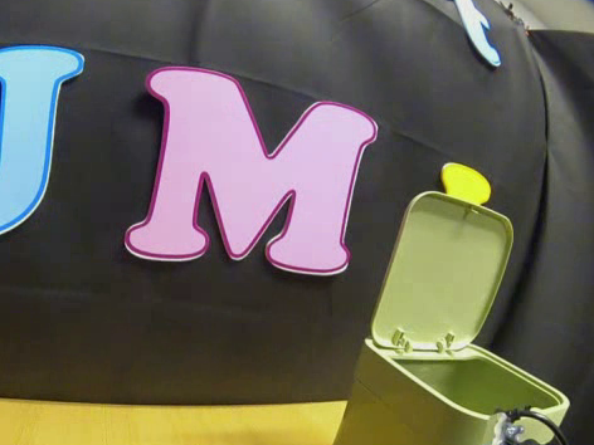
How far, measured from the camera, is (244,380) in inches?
26.23

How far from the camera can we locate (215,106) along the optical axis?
544 millimetres

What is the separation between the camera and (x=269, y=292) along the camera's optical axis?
0.64 meters

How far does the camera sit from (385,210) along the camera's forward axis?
69.9 cm

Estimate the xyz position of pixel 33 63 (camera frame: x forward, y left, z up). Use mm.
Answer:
(417, 304, 265)

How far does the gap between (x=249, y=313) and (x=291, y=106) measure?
0.38 m

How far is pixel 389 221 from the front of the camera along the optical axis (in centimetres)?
70.5

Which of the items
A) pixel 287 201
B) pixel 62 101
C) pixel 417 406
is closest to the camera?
pixel 417 406

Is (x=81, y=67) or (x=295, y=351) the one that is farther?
(x=295, y=351)

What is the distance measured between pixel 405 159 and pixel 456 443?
21.42 inches

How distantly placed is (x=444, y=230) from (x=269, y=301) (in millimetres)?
322

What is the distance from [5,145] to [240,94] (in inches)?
12.99

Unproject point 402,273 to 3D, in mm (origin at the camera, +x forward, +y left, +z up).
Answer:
(448, -121, -57)

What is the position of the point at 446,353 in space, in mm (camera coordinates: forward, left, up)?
(489, -211, -173)

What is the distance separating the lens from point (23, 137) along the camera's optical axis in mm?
421

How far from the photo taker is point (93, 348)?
20.87 inches

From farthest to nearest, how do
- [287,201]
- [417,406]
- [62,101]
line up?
1. [287,201]
2. [62,101]
3. [417,406]

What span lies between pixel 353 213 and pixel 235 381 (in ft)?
1.27

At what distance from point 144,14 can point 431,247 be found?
19.71 inches

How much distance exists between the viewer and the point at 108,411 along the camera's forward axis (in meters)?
0.57

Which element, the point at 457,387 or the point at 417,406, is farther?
the point at 457,387

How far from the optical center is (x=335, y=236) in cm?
66.1

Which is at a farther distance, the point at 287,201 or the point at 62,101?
the point at 287,201
